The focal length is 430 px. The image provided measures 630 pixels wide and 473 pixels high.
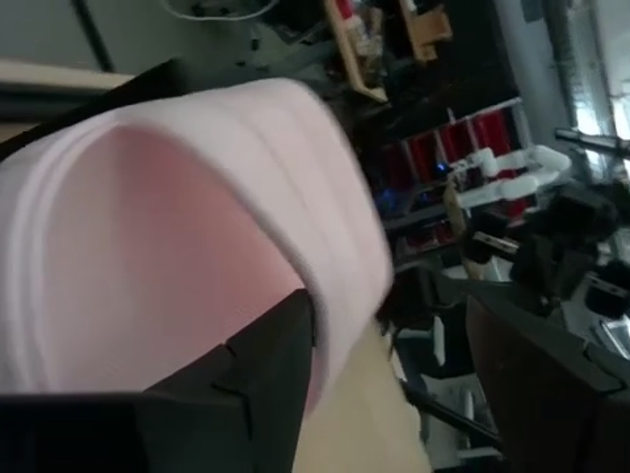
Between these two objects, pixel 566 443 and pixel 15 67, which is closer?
pixel 566 443

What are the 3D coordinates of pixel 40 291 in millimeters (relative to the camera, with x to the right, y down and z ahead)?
(-62, 12, 101)

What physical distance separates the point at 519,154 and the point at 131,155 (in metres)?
2.535

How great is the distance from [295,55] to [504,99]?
9.038 feet

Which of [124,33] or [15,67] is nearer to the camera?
[15,67]

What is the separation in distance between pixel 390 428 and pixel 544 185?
7.670 ft

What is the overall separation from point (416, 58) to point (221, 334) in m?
4.522

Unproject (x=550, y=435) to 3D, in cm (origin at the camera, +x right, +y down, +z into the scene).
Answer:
(3.9, 3.3, 6.6)

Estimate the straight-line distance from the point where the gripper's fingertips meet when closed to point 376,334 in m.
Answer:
0.264

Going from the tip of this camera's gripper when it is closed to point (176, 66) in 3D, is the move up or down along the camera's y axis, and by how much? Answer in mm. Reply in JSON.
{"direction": "up", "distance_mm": 79}

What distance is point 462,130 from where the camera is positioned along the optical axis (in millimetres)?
3996

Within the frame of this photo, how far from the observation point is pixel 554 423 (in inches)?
2.53

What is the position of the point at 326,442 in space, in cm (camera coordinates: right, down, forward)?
(0.6, 11.1, 22.8)

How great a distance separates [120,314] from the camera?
0.392ft

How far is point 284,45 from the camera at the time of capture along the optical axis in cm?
286.3

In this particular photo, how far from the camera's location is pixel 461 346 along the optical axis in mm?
2278

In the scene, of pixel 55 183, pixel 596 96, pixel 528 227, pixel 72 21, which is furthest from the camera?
pixel 596 96

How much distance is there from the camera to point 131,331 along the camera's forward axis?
12.1 centimetres

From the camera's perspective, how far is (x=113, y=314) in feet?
0.387

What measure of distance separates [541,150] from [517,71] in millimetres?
2323

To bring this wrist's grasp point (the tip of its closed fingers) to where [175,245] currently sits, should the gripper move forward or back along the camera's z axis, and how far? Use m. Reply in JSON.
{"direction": "forward", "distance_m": 0.021}

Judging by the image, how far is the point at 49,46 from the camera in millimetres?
1462

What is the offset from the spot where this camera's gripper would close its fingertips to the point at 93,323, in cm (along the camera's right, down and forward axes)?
(-7.6, 0.2, 0.5)

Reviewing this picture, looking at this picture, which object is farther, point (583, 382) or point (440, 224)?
point (440, 224)

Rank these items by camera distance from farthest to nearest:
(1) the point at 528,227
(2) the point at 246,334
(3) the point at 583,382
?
(1) the point at 528,227
(2) the point at 246,334
(3) the point at 583,382

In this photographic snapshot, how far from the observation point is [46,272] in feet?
0.341

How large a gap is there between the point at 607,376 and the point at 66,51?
1.821 metres
